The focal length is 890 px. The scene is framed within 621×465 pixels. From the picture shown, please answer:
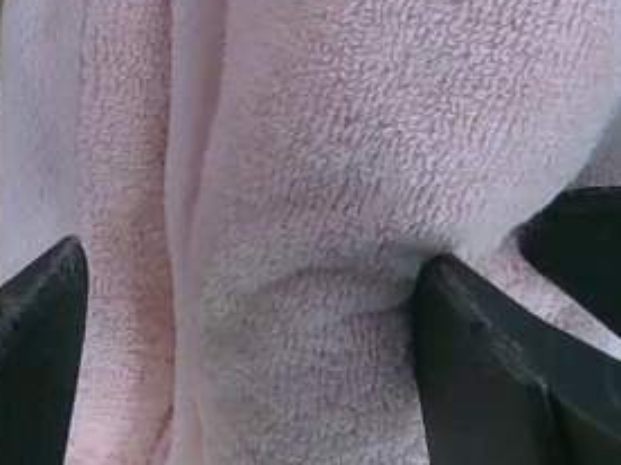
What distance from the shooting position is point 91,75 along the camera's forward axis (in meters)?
0.152

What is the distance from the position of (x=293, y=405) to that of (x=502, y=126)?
54 mm

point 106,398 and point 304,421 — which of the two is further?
point 106,398

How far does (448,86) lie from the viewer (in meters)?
0.125

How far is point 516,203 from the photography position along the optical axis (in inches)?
5.36

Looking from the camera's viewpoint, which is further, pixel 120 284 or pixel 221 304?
pixel 120 284

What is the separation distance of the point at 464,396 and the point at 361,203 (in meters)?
0.032

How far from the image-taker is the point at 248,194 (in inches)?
5.26

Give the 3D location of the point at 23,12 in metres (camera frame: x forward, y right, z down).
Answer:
(0.146, -0.049, -0.038)

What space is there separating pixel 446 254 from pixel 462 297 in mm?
20

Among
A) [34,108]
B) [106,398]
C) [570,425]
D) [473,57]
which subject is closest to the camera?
[570,425]

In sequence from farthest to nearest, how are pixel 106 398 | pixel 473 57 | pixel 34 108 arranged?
pixel 106 398
pixel 34 108
pixel 473 57

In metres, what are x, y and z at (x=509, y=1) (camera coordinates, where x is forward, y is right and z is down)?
(0.122, 0.028, -0.032)

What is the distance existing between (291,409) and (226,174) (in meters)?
0.039

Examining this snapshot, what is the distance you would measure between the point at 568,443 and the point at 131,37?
0.104 meters

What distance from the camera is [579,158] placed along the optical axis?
0.451ft

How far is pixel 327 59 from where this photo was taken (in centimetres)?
12.6

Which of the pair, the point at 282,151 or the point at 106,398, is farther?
the point at 106,398

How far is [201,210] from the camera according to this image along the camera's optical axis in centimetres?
14.1

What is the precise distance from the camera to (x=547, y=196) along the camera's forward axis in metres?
0.140

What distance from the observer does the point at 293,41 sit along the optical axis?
0.418 ft

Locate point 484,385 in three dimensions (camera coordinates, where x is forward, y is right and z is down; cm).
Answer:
(10.5, 2.0, 1.7)

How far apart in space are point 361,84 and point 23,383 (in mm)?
60
